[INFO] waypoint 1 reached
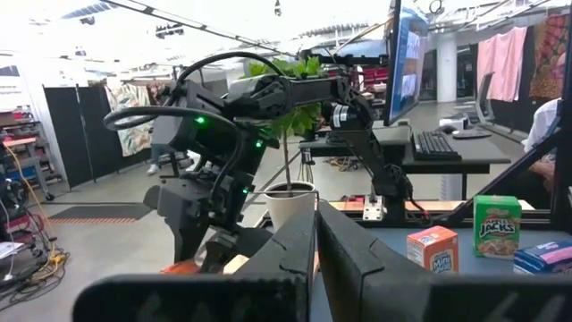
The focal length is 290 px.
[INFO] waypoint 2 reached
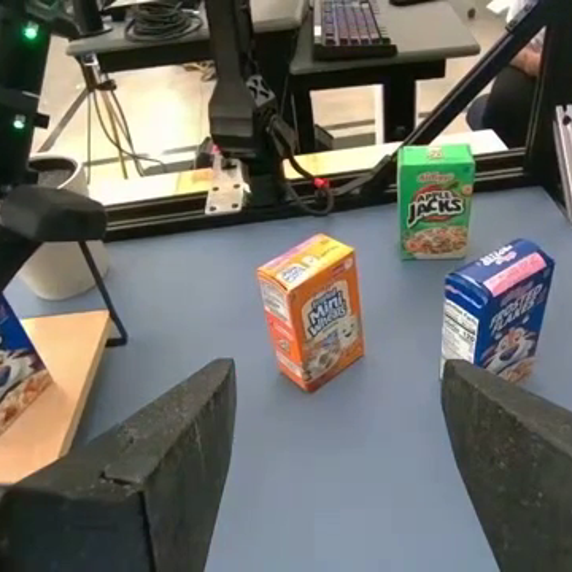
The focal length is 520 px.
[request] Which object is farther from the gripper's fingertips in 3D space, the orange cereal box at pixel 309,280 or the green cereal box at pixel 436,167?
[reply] The green cereal box
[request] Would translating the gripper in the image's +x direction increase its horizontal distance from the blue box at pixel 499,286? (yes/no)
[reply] No
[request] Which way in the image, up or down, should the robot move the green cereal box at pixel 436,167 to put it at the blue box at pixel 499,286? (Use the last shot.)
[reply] Down
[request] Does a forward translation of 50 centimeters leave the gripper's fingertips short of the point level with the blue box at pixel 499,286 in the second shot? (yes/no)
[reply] No
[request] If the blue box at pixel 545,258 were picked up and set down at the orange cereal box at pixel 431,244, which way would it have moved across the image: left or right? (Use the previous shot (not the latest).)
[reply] Left
